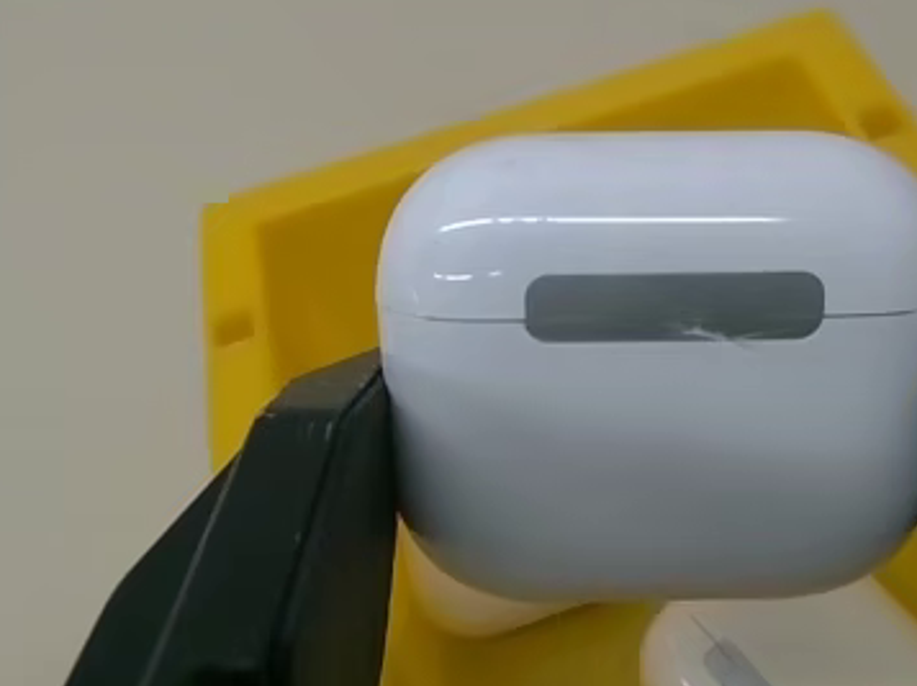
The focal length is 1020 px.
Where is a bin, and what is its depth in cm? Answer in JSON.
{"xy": [288, 253], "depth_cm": 18.4}
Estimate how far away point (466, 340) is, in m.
0.08
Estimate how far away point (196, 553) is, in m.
0.07
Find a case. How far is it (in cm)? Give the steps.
Location: (661, 353)
Edges: (655, 133), (686, 600)
Size in the image = √((686 − 655)² + (600 − 133)²) = 468 px
Physical size ≈ 4.1 cm
Depth = focal length × physical size / size in the image = 1020 × 4.1 / 468 = 8.9 cm
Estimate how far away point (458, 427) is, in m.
0.09
